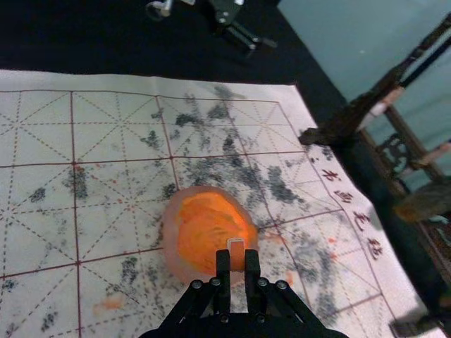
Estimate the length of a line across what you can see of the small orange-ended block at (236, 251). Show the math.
Actual span: about 1.8 cm
Endpoints: (236, 238), (236, 271)
Span in the image = 271 - 238 = 33 px
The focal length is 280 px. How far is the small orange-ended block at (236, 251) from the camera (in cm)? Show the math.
Depth = focal length * actual span / span in the image = 280 * 1.8 / 33 = 15.3 cm
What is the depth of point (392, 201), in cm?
39.3
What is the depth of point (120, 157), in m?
0.295
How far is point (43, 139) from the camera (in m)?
0.277
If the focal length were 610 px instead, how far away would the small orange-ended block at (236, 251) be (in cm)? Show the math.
Depth = focal length * actual span / span in the image = 610 * 1.8 / 33 = 33.3 cm
